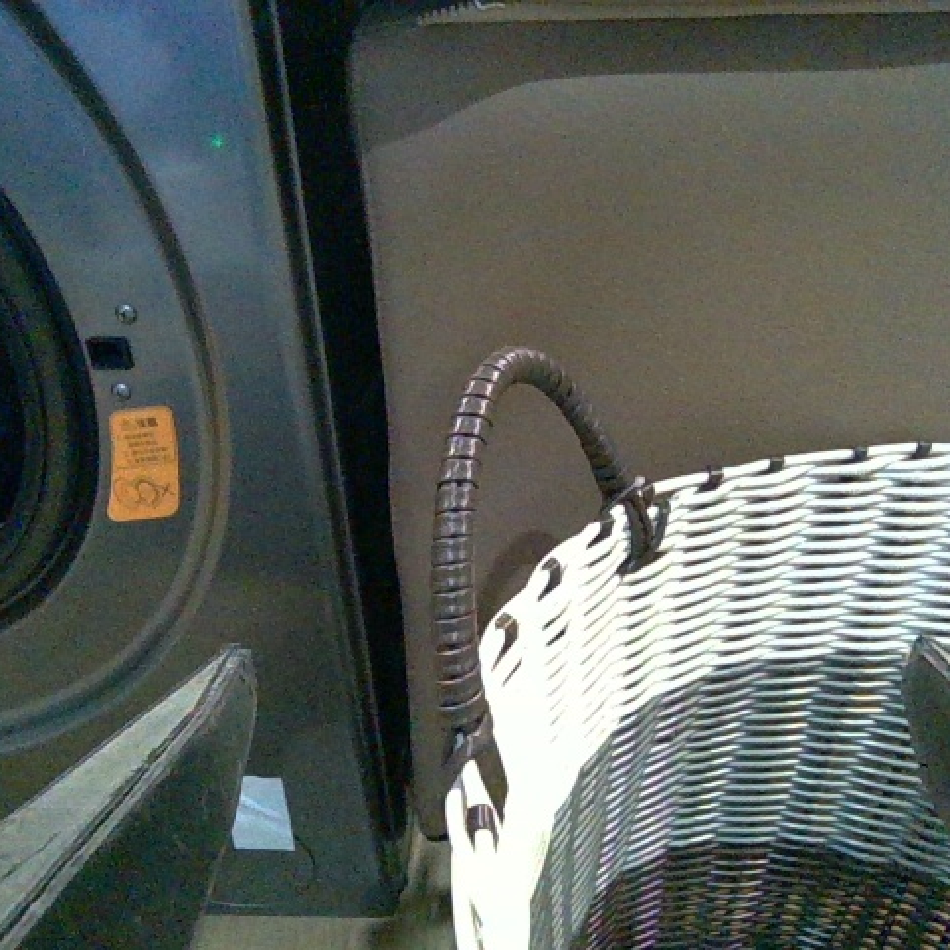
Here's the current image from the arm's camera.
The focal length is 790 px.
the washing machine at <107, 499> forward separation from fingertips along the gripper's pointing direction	0.27 m
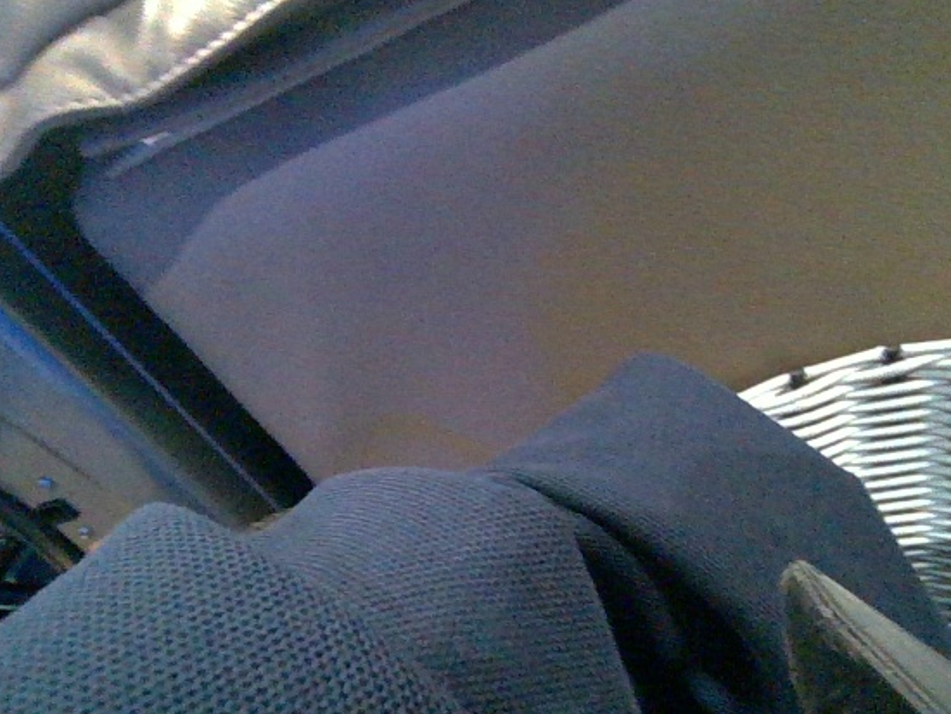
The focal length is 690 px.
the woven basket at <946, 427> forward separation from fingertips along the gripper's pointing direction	0.18 m
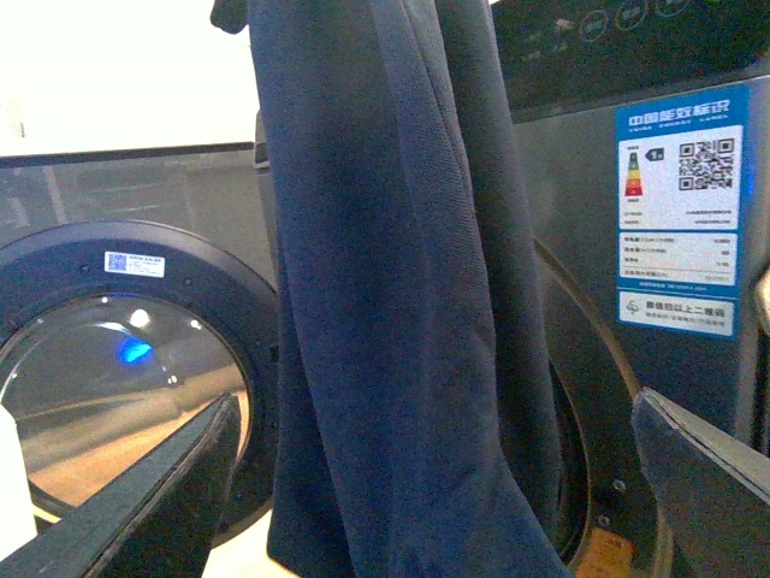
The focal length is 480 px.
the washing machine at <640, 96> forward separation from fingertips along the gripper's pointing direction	0.21 m
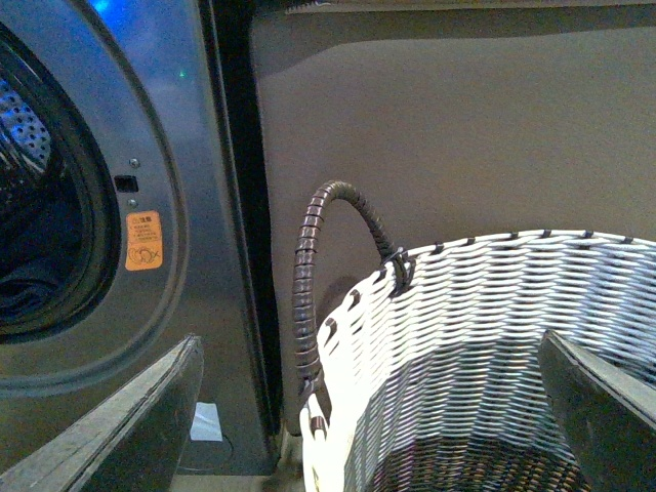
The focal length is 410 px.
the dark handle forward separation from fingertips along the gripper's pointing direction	0.15 m
